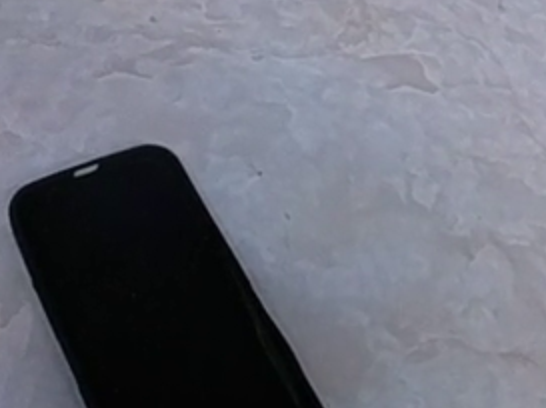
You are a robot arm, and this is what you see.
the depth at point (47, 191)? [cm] 28.3 centimetres
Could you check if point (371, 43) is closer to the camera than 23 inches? Yes
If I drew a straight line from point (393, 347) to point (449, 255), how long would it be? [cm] 5.8 centimetres
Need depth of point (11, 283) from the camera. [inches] 10.5 inches
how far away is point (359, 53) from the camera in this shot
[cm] 37.8 centimetres
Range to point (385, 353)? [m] 0.281 metres
